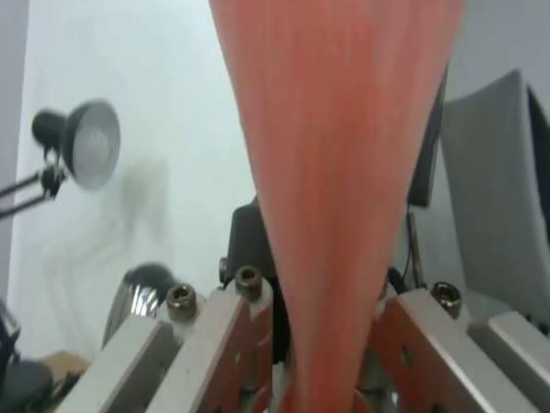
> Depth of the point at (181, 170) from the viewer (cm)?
65.4 cm
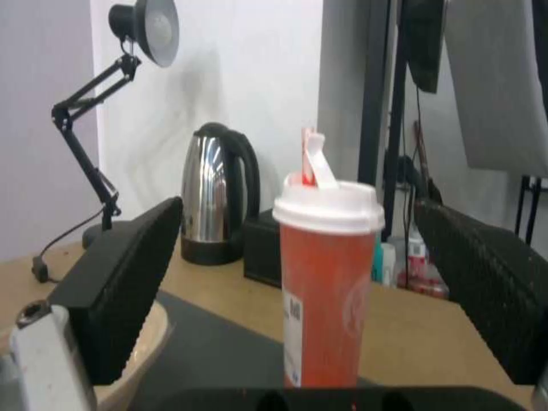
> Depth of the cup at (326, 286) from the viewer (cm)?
18.7 cm
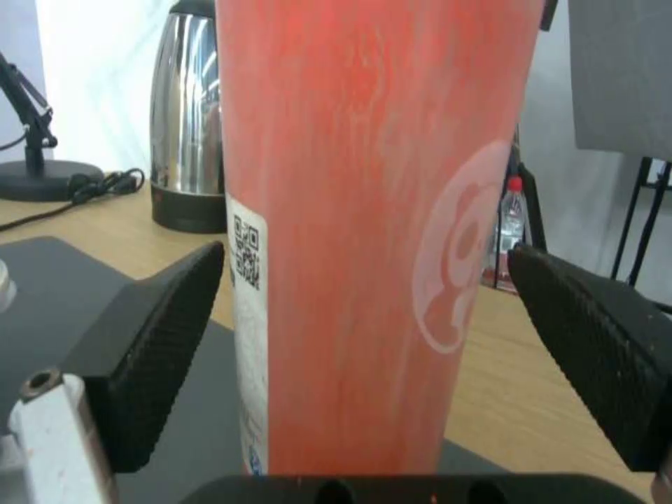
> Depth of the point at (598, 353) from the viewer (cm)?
8.9 cm
